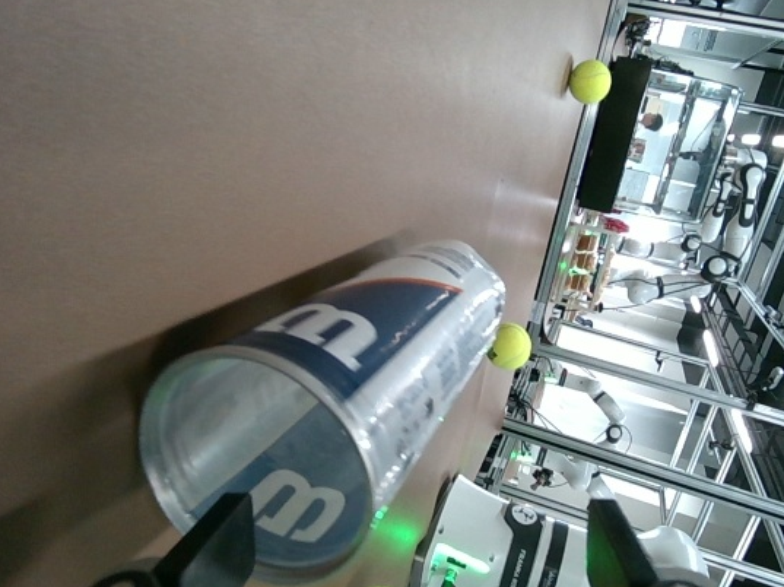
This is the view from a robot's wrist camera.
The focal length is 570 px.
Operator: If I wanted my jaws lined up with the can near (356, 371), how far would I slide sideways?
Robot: Left by 19 mm
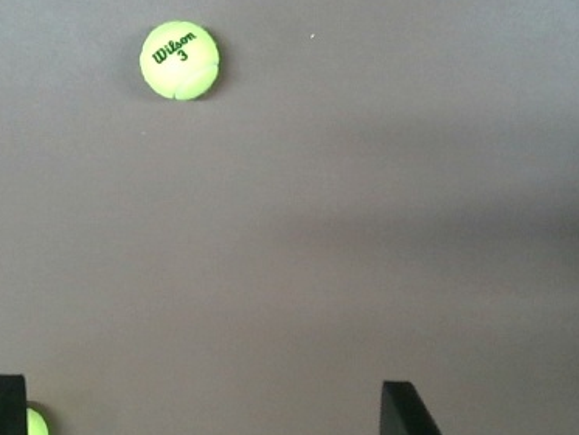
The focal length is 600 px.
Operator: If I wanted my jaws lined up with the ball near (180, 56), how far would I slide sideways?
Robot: Left by 42 mm
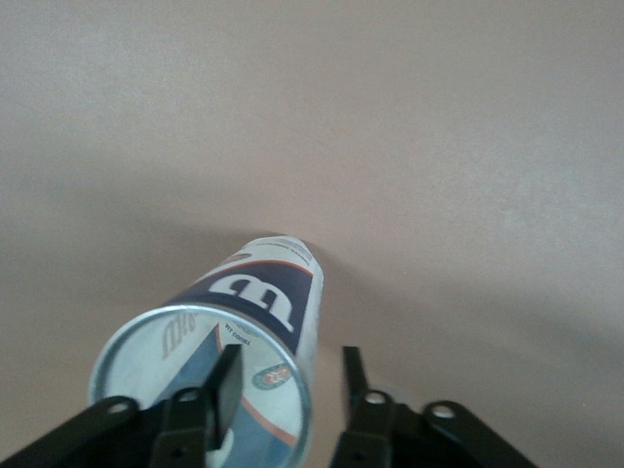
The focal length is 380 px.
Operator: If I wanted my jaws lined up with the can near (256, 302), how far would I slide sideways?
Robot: Left by 13 mm
